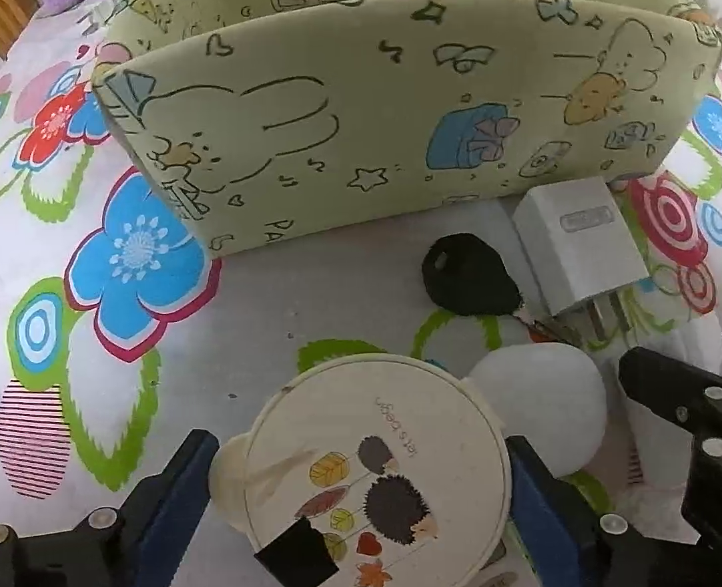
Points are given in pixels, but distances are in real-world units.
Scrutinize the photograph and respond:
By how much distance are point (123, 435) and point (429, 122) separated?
15.7cm

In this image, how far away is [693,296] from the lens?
0.151 m

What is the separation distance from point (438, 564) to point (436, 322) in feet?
0.280

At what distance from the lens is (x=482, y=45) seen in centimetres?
8.2

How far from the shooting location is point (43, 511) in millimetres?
124

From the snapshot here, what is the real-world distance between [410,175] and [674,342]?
0.395 feet

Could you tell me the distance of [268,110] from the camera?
0.298ft

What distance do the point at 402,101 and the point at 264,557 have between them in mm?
125

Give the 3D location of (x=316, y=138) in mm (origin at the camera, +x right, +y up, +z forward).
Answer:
(-12, 42, 105)

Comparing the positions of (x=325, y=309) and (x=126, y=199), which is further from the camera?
(x=126, y=199)

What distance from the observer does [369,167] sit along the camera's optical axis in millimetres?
122

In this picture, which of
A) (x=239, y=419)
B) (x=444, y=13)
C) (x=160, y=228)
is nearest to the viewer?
(x=444, y=13)

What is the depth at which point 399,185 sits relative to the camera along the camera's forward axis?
0.135 metres

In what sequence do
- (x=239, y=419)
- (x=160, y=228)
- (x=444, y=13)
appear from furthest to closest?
(x=160, y=228), (x=239, y=419), (x=444, y=13)

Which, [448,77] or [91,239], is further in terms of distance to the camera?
[91,239]

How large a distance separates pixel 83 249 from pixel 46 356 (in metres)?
0.054

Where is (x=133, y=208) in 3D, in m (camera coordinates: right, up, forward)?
(-0.108, 0.043, 0.171)

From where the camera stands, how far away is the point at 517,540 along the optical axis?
98mm

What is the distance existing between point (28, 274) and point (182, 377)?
11.7 centimetres

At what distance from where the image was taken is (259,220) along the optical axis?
0.450 ft

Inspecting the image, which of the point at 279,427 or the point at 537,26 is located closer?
the point at 537,26

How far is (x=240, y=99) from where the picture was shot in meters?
0.085

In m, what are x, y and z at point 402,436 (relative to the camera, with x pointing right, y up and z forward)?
(0.011, -0.037, 0.102)
